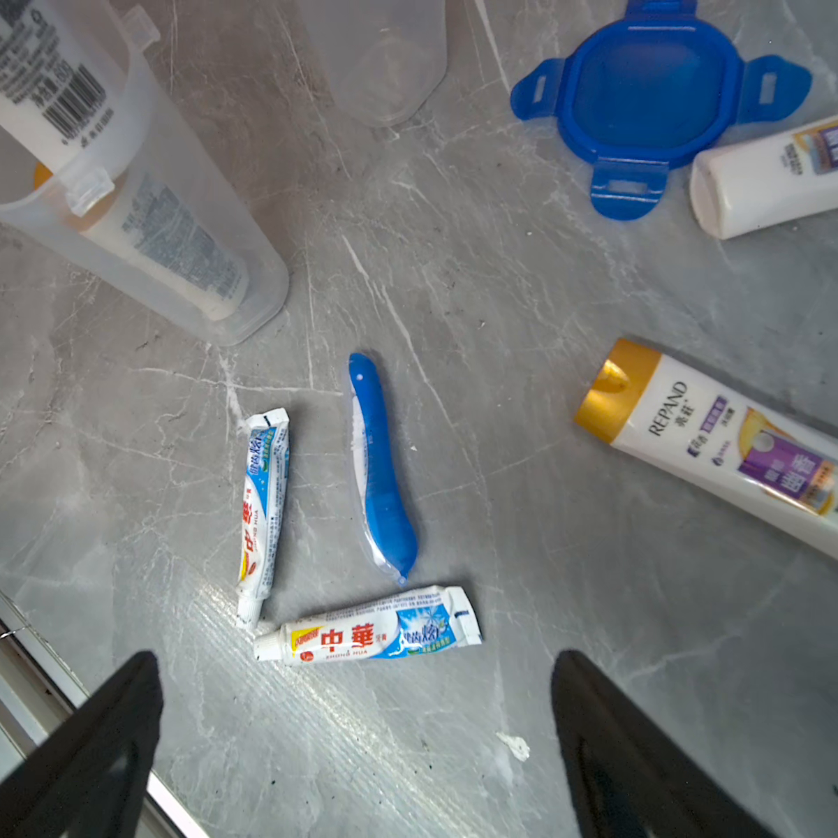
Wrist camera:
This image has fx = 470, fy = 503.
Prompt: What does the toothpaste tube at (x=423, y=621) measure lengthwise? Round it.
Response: About 4 inches.

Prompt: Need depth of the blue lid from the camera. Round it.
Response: About 10 inches.

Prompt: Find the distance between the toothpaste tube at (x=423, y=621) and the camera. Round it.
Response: About 8 inches.

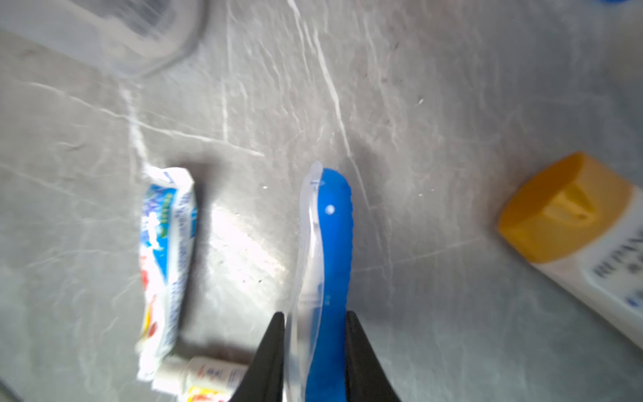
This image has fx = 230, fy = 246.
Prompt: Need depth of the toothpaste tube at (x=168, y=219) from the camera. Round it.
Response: About 4 inches.

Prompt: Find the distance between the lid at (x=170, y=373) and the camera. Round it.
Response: About 4 inches.

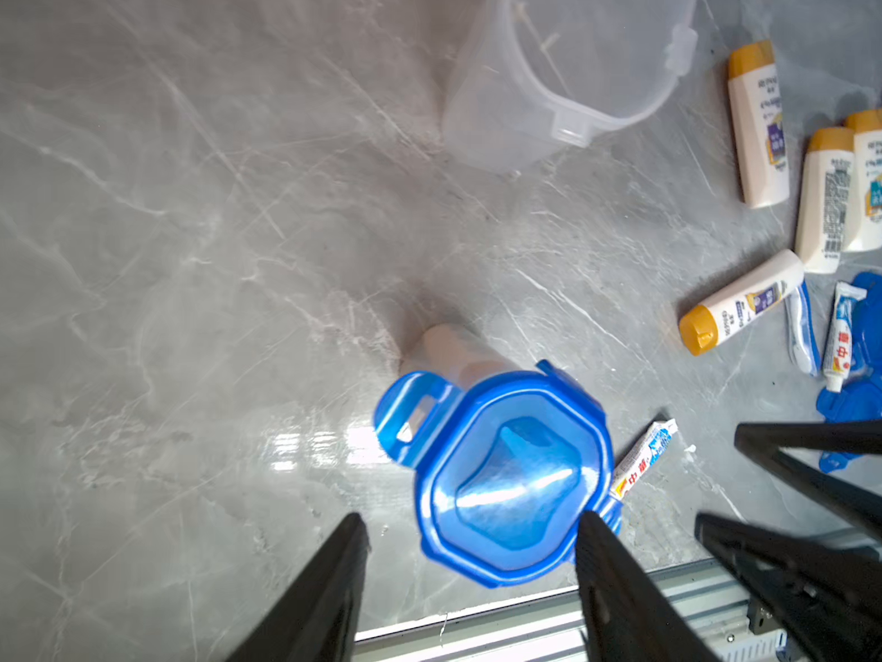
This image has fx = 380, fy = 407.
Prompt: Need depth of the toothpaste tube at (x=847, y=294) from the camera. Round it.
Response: About 15 inches.

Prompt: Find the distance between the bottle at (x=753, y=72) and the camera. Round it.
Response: About 12 inches.

